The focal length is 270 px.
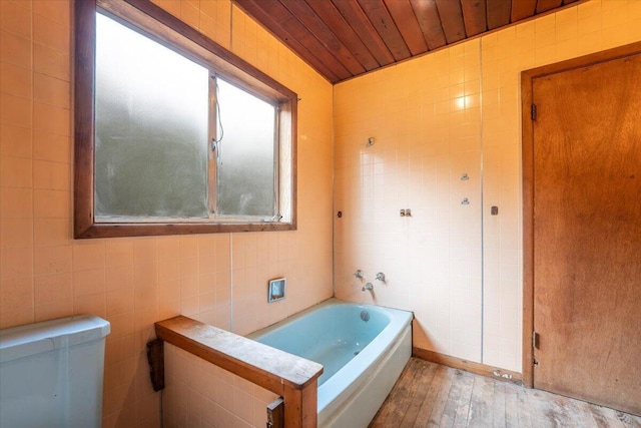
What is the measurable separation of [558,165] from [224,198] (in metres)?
2.13

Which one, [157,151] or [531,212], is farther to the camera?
[531,212]

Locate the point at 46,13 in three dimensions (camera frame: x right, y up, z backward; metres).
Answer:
(-1.01, 0.74, -0.98)

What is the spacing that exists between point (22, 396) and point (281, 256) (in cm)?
137

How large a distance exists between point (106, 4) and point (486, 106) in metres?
2.27

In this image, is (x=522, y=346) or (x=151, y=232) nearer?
(x=151, y=232)

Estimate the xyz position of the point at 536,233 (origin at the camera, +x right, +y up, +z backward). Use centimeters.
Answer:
(141, -12, -174)

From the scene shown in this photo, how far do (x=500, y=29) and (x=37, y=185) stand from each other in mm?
2749

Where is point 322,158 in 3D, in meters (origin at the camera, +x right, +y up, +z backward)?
(0.01, 0.51, -2.45)

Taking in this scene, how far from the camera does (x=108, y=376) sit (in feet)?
3.68

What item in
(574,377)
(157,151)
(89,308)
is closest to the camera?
(89,308)

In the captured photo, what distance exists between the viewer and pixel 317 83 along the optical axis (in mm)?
2416

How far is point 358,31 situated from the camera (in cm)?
189

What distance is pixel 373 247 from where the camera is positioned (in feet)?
7.80

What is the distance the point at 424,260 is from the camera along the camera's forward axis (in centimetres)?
214

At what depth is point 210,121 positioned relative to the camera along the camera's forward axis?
163 cm

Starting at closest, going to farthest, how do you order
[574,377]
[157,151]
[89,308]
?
1. [89,308]
2. [157,151]
3. [574,377]

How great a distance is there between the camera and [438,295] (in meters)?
2.09

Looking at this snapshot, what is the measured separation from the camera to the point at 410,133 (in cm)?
220

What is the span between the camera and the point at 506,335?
6.03ft

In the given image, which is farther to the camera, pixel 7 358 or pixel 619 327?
pixel 619 327

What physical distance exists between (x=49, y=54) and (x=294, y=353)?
207 centimetres

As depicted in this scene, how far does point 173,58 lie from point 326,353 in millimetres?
2288
